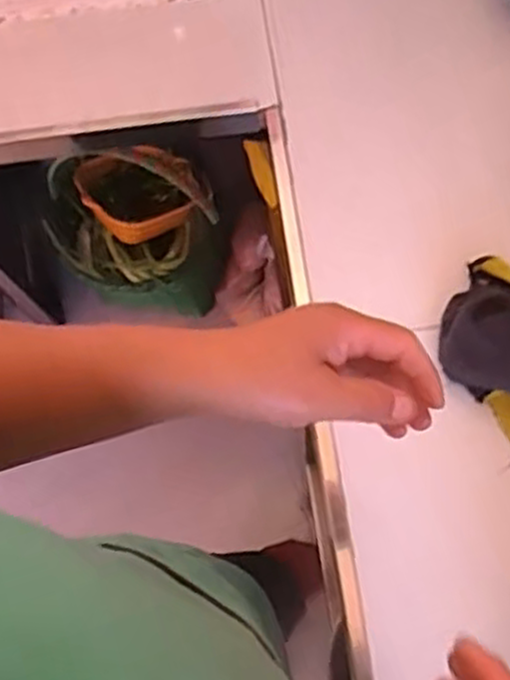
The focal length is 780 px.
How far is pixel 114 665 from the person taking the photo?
0.211 meters

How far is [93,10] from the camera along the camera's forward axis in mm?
855

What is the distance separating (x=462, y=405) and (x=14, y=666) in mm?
506

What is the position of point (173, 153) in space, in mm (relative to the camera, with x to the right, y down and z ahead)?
(-137, -321, 1372)

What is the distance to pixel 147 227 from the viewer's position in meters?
1.306

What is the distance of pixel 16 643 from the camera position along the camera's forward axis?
191 millimetres

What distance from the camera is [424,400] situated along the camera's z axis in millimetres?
410

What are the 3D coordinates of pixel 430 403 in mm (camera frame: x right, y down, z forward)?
(95, 35, 410)

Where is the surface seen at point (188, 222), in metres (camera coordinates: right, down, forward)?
(-0.110, -0.199, 1.354)

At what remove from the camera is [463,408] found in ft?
2.078

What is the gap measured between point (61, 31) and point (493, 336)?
590 millimetres

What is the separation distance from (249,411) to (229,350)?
32 millimetres

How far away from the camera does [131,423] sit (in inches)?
15.88

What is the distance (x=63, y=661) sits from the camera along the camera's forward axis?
0.647 feet

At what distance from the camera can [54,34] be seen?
88.2 centimetres
